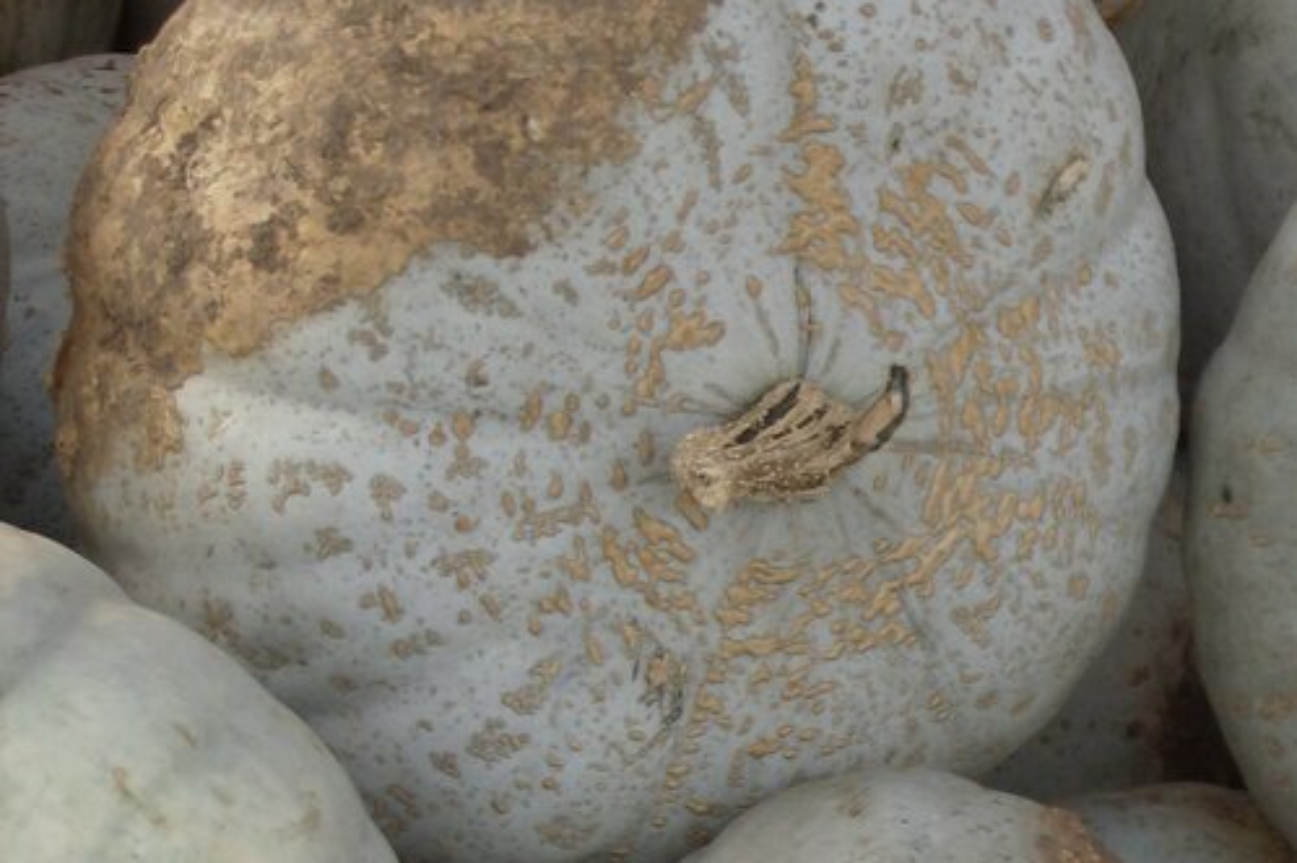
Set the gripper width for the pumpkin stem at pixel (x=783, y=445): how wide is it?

3.0 cm.

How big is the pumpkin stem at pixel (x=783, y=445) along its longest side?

6.6 cm.

